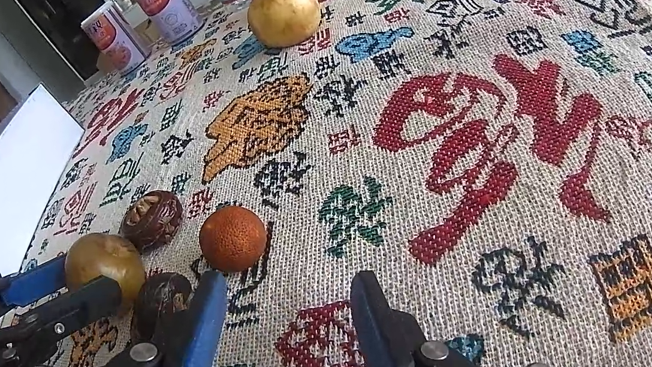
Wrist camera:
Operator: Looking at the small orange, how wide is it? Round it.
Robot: Approx. 3 cm
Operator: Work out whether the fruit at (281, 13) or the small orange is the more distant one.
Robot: The fruit
